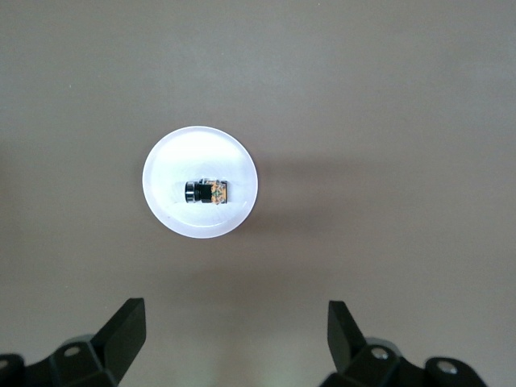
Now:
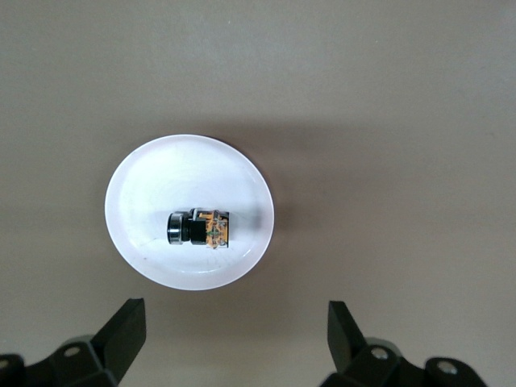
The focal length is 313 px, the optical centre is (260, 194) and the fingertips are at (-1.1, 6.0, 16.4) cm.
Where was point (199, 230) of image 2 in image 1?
[207, 191]
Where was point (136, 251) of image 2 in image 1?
[163, 212]
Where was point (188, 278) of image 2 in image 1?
[199, 230]
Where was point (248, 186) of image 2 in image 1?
[240, 162]
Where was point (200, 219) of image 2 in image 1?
[207, 184]
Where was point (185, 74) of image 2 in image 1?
[195, 87]
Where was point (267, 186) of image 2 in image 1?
[252, 160]
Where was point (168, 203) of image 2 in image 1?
[185, 176]
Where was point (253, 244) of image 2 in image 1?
[244, 203]
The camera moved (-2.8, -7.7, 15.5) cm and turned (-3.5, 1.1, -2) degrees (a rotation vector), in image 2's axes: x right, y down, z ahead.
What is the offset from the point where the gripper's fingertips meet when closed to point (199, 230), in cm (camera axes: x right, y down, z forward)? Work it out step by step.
In image 1: (207, 191)
Lens distortion: small
With the camera's turn undone = (207, 191) rotated by (3.5, -1.1, 2) degrees = (201, 170)
Disparity in y = 170 - 230 = -60 px
Pixels from centre = 170 - 194 = -24 px
Depth = (focal length * move down - pixels from centre * move ahead) / disparity = (313 * (-7.7) - (-24) * 15.5) / (-60) = (-2410.1 - (-372)) / (-60) = -2038.1 / (-60) = 34.0 cm
Right of the camera = (x - centre x) * depth / focal length = (199 - 260) * 34.0 / 313 = -6.6 cm
Down from the camera = (y - centre y) * depth / focal length = (230 - 194) * 34.0 / 313 = 3.9 cm
Offset = (right, down, depth) - fingertips = (-6.6, 3.9, 34.0) - (-1.1, 6.0, 16.4) = (-5.5, -2.1, 17.6) cm
Between the fingers? no
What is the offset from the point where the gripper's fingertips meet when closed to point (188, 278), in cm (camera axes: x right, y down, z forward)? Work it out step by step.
In image 1: (199, 230)
Lens distortion: small
With the camera's turn undone = (199, 230) rotated by (3.5, -1.1, 2) degrees = (192, 209)
Disparity in y = 209 - 278 = -69 px
Pixels from centre = 209 - 194 = 15 px
Depth = (focal length * move down - pixels from centre * move ahead) / disparity = (313 * (-7.7) - 15 * 15.5) / (-69) = (-2410.1 - 232.5) / (-69) = -2642.6 / (-69) = 38.3 cm
Right of the camera = (x - centre x) * depth / focal length = (188 - 260) * 38.3 / 313 = -8.8 cm
Down from the camera = (y - centre y) * depth / focal length = (278 - 194) * 38.3 / 313 = 10.3 cm
Offset = (right, down, depth) - fingertips = (-8.8, 10.3, 38.3) - (-1.1, 6.0, 16.4) = (-7.7, 4.3, 21.9) cm
Between the fingers? no
